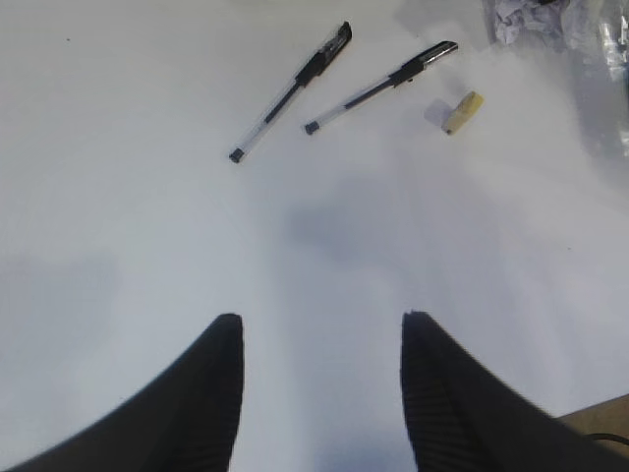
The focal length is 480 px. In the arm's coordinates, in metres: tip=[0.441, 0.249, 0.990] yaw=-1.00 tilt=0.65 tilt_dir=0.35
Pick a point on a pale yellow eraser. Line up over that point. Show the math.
Pale yellow eraser: at (470, 105)
Where the gripper would land: (267, 347)
Error right in the picture ≈ 0.144 m
Error up in the picture ≈ 0.176 m
Picture right, in the arm's axes = (cos(yaw), sin(yaw)) = (cos(-1.00), sin(-1.00)) = (0.540, -0.841)
Picture up, in the arm's axes = (-sin(yaw), cos(yaw)) = (0.841, 0.540)
Move = error right * picture right + error up * picture up = 0.144 * (0.540, -0.841) + 0.176 * (0.841, 0.540) = (0.226, -0.026) m
New position = tip + move = (0.441, 0.249) + (0.226, -0.026) = (0.667, 0.223) m
Distance to move = sqrt(0.226^2 + (-0.026)^2) = 0.227 m
Lined up before the move (within 0.02 m)? 0.227 >= 0.02, so no
